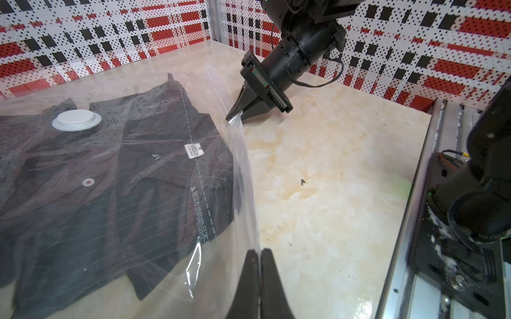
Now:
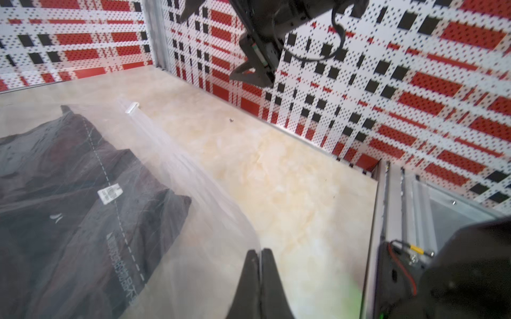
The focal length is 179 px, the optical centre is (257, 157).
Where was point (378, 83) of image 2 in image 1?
[437, 14]
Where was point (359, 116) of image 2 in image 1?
[413, 54]
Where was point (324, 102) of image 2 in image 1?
[375, 47]
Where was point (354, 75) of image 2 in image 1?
[409, 11]
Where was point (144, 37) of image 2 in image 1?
[204, 15]
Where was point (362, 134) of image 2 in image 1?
[416, 73]
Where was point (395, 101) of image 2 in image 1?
[455, 30]
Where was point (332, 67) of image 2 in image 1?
[385, 7]
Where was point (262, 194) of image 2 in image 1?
[318, 121]
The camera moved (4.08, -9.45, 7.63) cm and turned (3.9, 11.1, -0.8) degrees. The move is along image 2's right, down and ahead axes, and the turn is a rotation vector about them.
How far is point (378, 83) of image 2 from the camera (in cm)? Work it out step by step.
In image 1: (437, 14)
Lens distortion: small, but non-square pixels can throw off triangulation
Estimated depth ≈ 34.6 cm
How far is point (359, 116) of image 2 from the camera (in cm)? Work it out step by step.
In image 1: (413, 54)
Lens distortion: small, but non-square pixels can throw off triangulation
Estimated depth ≈ 39.2 cm
